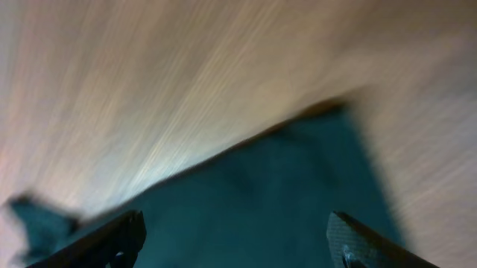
<question>How far ahead, along the approach direction, is the dark green knit garment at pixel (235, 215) from the gripper fingers? [metres] A rough figure will do. Tell me briefly.</question>
<answer>0.09 m forward.</answer>
